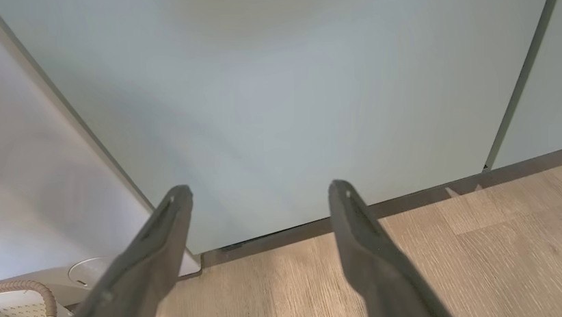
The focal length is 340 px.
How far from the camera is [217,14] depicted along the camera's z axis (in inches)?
9.24

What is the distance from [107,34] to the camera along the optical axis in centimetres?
22.5

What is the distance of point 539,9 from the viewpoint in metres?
0.301

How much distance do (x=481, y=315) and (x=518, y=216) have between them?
17.1 centimetres

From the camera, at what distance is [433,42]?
0.985 ft

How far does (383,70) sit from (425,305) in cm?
27.2

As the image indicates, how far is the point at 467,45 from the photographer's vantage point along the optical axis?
311mm

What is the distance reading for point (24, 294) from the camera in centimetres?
41.7

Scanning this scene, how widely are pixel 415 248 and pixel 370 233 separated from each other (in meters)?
0.475

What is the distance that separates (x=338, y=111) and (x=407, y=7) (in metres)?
0.107

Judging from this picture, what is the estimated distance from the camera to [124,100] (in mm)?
266

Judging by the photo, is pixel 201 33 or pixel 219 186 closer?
pixel 201 33

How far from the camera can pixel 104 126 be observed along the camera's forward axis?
0.912 feet

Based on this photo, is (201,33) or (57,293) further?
(57,293)

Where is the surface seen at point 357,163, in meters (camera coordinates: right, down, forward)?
(0.088, 0.006, 0.397)

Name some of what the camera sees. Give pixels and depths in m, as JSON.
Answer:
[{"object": "pale green cabinet doors", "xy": [269, 41], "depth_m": 0.260}]

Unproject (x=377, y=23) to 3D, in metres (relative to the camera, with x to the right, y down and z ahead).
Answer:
(0.078, -0.109, 0.272)

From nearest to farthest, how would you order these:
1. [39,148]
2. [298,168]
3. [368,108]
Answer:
[39,148] → [368,108] → [298,168]
